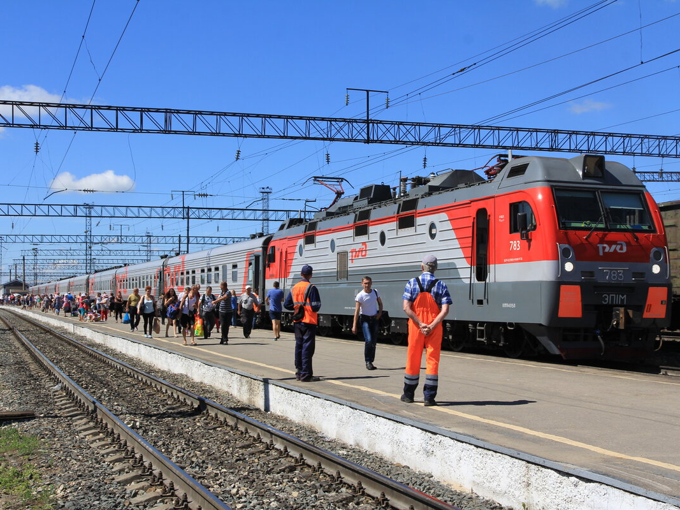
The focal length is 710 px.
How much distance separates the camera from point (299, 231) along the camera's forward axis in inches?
943

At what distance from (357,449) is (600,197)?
7.61m

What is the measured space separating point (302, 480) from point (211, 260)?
89.8 ft

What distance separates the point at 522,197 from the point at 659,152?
74.6 ft

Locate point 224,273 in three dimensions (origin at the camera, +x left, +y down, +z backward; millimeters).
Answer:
(5173, 810, -31560)

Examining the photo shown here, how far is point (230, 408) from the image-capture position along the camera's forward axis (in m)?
10.3

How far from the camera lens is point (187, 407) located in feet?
35.7

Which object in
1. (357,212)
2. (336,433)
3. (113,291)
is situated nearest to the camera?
(336,433)

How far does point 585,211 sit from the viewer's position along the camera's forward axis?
1269 cm

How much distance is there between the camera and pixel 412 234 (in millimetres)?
16704

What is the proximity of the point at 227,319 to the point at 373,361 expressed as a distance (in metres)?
7.22

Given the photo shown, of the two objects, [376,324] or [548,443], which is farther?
[376,324]

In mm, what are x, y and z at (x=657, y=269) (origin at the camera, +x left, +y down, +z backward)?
(-5728, 270, -12776)

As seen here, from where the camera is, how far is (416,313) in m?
8.09

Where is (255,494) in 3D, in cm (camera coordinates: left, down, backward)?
(74, 211, -625)

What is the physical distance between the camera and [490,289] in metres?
13.7

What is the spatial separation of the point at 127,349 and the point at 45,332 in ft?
47.5

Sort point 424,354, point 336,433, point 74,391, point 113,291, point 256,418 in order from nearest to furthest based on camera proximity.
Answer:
point 336,433, point 256,418, point 74,391, point 424,354, point 113,291

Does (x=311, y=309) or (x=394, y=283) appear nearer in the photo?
(x=311, y=309)

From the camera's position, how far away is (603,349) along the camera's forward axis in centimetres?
1236

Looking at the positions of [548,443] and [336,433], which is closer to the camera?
[548,443]

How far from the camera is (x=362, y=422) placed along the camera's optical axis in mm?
7609

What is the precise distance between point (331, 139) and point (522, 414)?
18.4 metres
